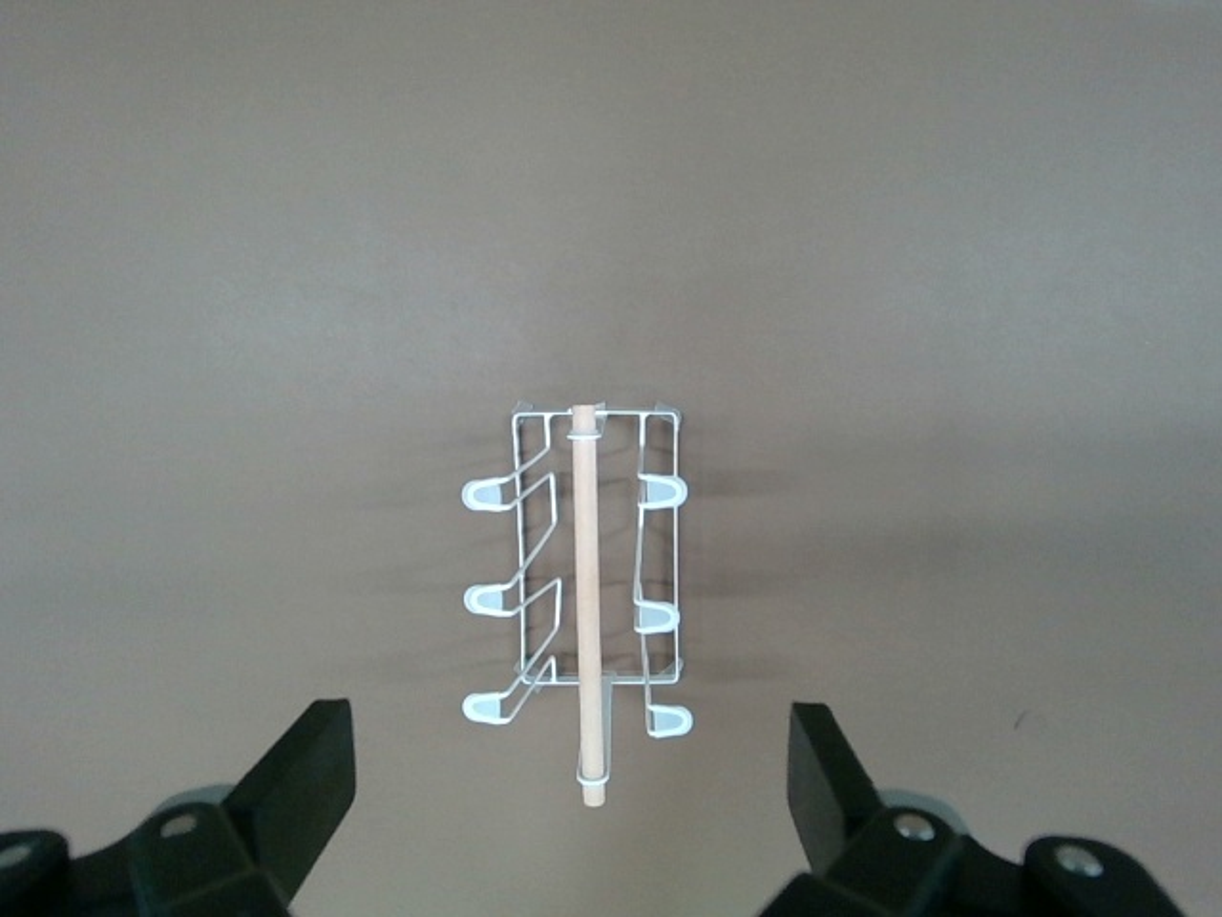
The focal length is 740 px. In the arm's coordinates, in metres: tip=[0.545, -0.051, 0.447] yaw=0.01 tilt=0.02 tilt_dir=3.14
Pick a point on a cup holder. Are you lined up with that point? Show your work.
Cup holder: at (589, 612)
Where the gripper would land: (616, 494)
Offset right in the picture ≈ -0.014 m
Offset up in the picture ≈ -0.049 m
Picture right, in the arm's axes = (cos(yaw), sin(yaw)) = (cos(0.01), sin(0.01)) = (1.000, 0.010)
Picture up, in the arm's axes = (-sin(yaw), cos(yaw)) = (-0.010, 1.000)
Move = offset right · picture right + offset up · picture up = -0.014 · (1.000, 0.010) + (-0.049) · (-0.010, 1.000) = (-0.014, -0.049) m
Goal = tip + move = (0.545, -0.051) + (-0.014, -0.049) = (0.531, -0.100) m
Distance to move = √((-0.014)² + (-0.049)²) = 0.051 m
Lined up (within 0.02 m)? 0.051 ≥ 0.02, so no
